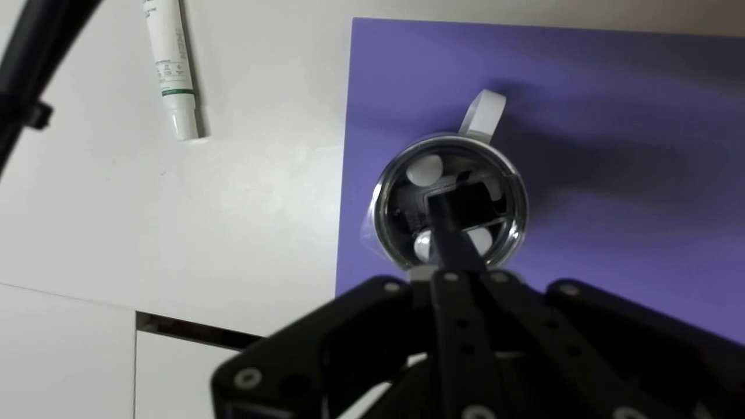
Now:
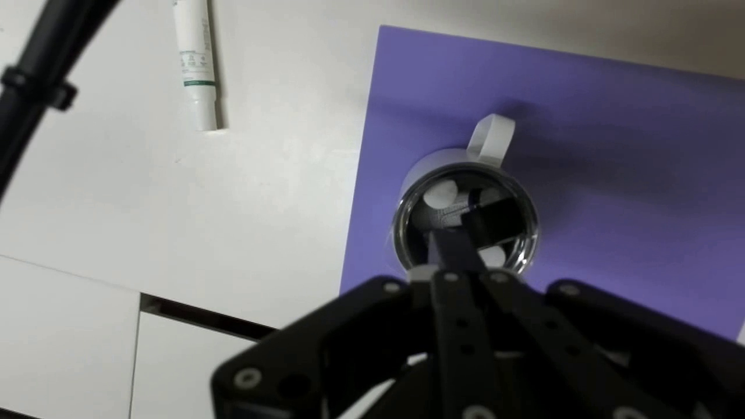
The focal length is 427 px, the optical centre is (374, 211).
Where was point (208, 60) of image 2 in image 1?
[185, 69]
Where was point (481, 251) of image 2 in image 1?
[467, 233]
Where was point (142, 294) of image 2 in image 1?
[137, 313]
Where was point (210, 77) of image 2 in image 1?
[188, 85]
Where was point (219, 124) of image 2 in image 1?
[200, 133]
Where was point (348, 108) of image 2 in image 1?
[329, 105]
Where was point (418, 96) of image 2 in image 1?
[399, 87]
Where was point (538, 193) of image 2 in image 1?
[534, 179]
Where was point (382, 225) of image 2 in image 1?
hidden
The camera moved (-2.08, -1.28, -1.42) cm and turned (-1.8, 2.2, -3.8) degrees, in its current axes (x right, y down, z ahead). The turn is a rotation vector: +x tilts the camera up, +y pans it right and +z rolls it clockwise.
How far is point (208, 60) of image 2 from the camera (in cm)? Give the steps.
In image 1: (185, 69)
Lens distortion: small
With the camera's turn undone = (185, 69) rotated by (1.8, -2.2, 3.8) degrees = (173, 38)
Parallax in x = 173 − 208 = -35 px
Pixels from centre = 173 − 374 = -201 px
Depth = (focal length × move right − pixels from centre × move ahead) ÷ parallax = (427 × (-2.08) − (-201) × (-1.42)) ÷ (-35) = (-888.16 − 285.42) ÷ (-35) = -1173.58 ÷ (-35) = 33.5 cm
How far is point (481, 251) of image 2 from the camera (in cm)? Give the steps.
In image 1: (467, 233)
Lens distortion: small
With the camera's turn undone = (467, 233) rotated by (1.8, -2.2, 3.8) degrees = (449, 225)
Parallax in x = 449 − 481 = -32 px
Pixels from centre = 449 − 374 = 75 px
Depth = (focal length × move right − pixels from centre × move ahead) ÷ parallax = (427 × (-2.08) − 75 × (-1.42)) ÷ (-32) = (-888.16 − (-106.5)) ÷ (-32) = -781.66 ÷ (-32) = 24.4 cm
